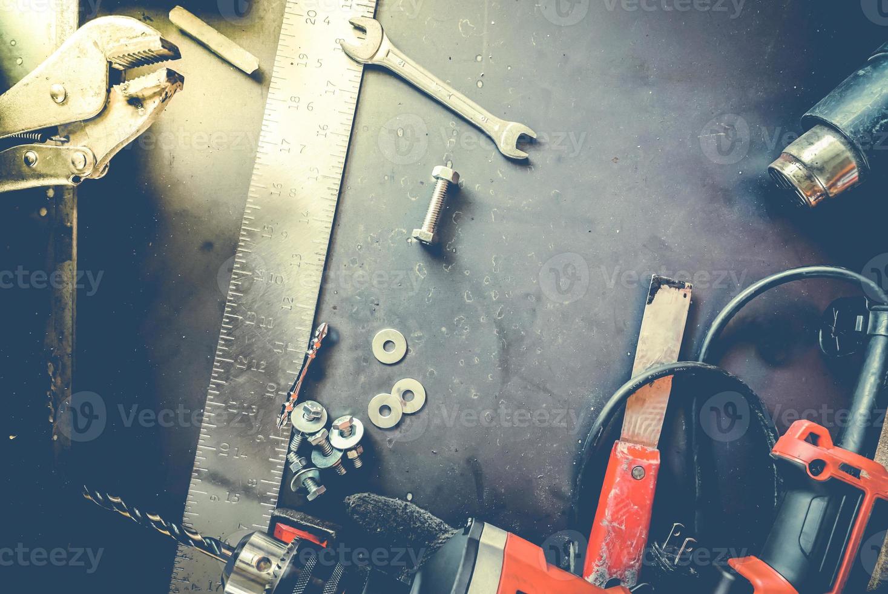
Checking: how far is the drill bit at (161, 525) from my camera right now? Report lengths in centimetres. 34.3 cm
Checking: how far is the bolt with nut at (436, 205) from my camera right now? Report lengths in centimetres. 35.0 cm
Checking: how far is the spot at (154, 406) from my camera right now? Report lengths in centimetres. 37.1 cm
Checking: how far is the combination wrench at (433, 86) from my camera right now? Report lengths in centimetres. 36.0 cm
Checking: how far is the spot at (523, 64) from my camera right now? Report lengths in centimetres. 36.5 cm
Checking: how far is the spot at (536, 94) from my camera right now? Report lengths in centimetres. 36.6 cm
